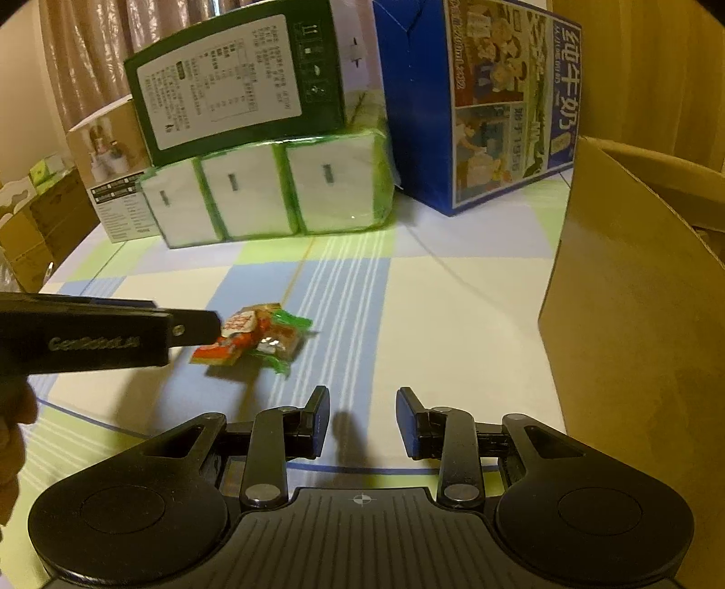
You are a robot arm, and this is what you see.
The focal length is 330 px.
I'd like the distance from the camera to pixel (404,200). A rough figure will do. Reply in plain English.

Around 347 millimeters.

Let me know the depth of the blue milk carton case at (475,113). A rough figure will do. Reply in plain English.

Roughly 258 millimeters.

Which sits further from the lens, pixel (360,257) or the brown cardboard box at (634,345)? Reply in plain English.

Pixel (360,257) is the farther one.

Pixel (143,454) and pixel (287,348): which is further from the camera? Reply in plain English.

That's pixel (287,348).

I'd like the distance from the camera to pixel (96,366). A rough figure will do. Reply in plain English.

Pixel (96,366) sits about 88 millimeters away.

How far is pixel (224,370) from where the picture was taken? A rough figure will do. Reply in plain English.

Around 214 millimeters.

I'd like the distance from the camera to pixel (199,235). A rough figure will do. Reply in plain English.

Approximately 327 millimeters.

